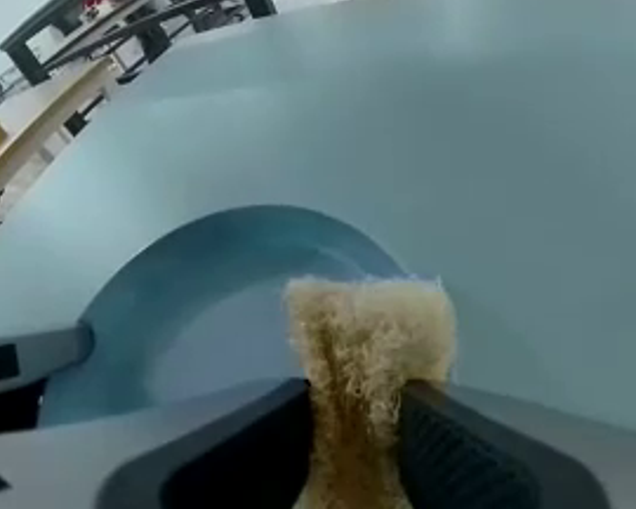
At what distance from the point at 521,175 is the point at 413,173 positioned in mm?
79

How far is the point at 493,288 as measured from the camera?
0.605ft

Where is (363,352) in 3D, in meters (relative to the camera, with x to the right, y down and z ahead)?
(0.014, 0.030, 0.107)

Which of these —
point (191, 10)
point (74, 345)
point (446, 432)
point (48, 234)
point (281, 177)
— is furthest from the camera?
point (191, 10)

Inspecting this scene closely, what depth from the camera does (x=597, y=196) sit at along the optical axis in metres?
0.187

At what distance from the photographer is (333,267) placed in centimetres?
22.1

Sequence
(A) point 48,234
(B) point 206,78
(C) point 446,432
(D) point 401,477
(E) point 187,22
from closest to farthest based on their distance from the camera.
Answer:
(C) point 446,432 → (D) point 401,477 → (A) point 48,234 → (B) point 206,78 → (E) point 187,22

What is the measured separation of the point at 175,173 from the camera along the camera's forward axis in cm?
36.4

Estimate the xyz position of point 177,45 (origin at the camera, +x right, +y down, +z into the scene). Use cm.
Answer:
(-32.6, -45.5, 68.4)

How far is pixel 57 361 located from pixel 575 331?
0.306m

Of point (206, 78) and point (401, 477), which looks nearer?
point (401, 477)

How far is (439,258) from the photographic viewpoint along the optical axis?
20.7 cm

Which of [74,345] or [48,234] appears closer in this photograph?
[74,345]

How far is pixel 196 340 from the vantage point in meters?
0.228

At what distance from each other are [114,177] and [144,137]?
0.249 ft

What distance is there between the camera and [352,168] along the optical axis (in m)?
0.277

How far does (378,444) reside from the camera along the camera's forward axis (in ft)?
0.349

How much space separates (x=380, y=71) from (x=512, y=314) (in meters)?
0.295

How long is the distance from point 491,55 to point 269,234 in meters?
0.296

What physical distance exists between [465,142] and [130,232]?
31.7 cm

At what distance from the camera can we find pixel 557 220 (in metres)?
0.190

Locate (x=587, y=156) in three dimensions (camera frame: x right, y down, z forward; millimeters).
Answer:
(194, -65, 204)

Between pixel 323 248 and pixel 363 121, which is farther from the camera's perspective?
pixel 363 121
